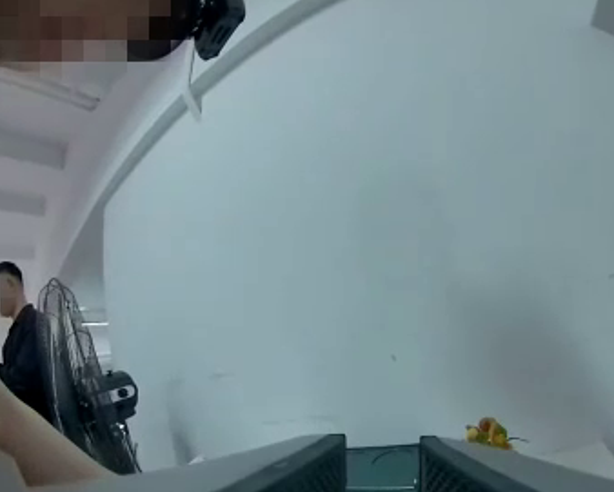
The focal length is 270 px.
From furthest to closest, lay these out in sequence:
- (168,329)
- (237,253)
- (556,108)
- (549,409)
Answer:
(168,329) > (237,253) > (556,108) > (549,409)

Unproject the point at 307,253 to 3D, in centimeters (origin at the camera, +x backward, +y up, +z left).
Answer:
(-69.0, -1.7, -0.2)

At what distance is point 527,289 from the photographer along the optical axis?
385 millimetres

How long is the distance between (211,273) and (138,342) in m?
0.680

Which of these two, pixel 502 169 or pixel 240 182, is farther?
pixel 240 182

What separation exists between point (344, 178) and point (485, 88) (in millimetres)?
390

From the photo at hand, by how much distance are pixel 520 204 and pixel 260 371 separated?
753mm

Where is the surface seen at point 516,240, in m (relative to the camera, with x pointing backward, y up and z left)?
(-0.415, 0.027, -0.381)

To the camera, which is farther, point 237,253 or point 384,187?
point 237,253

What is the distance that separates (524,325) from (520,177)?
0.967ft

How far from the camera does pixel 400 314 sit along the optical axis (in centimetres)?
52.1

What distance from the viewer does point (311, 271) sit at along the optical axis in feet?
2.209

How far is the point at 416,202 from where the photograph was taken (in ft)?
1.801

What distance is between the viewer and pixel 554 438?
28.4 cm

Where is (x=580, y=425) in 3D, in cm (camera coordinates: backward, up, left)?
(-26.1, -31.3, -48.0)

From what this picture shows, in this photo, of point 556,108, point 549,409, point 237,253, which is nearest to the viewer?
point 549,409

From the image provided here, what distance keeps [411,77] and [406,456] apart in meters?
0.864

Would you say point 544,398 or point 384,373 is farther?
point 384,373

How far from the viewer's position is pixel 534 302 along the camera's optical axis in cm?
37.2

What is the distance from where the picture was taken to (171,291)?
1.067 m

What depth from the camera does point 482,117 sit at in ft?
1.643

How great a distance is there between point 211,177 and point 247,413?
787 mm

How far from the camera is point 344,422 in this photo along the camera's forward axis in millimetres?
549
